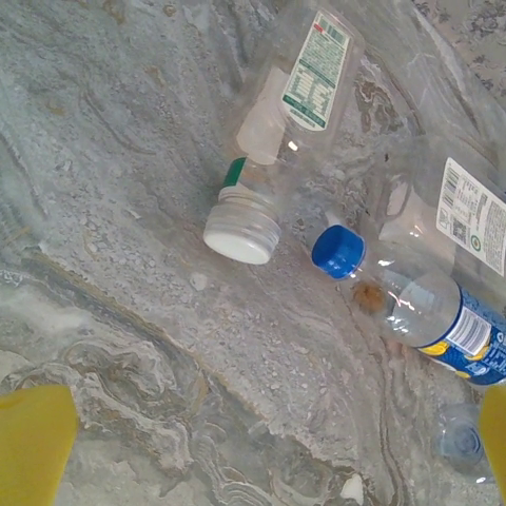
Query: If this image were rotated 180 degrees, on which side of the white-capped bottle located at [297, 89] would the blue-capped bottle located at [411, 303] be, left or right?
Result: left
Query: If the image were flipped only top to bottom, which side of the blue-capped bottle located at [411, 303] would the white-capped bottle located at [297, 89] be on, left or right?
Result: left
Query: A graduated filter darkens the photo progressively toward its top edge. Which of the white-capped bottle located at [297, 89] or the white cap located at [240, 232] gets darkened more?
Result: the white-capped bottle
